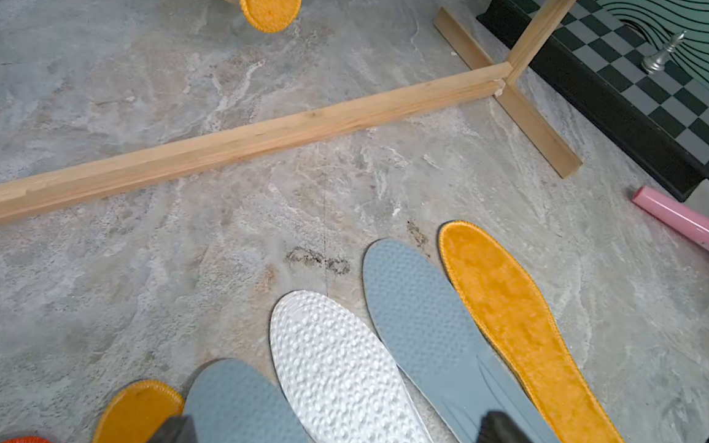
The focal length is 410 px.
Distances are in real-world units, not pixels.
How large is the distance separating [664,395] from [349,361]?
0.943ft

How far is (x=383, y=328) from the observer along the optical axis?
341mm

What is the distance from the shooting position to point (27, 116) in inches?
13.64

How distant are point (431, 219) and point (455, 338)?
0.357 ft

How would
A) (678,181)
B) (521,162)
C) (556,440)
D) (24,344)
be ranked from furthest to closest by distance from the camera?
(678,181), (521,162), (556,440), (24,344)

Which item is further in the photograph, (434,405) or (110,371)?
(434,405)

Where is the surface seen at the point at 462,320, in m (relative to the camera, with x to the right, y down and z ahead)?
(0.092, 0.079, 0.365)

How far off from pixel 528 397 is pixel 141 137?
39.8 centimetres

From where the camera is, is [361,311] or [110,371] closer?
[110,371]

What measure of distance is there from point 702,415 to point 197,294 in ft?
1.458

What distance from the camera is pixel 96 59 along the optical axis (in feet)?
1.298

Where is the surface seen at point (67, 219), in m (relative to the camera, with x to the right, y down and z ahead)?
(-0.228, -0.002, 0.314)

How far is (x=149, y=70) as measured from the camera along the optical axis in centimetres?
40.7

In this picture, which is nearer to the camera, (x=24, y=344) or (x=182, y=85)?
(x=24, y=344)

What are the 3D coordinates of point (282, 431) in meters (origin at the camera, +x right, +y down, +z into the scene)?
(-0.050, 0.133, 0.287)

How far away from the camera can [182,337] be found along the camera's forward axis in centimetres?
29.8

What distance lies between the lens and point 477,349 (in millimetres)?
357

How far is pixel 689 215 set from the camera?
478 mm

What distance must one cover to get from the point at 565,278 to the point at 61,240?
17.62 inches

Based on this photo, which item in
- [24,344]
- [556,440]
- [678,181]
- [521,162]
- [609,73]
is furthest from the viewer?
[609,73]

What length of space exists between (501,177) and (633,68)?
0.956 ft

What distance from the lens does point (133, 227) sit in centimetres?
32.6

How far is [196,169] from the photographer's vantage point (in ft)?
1.162
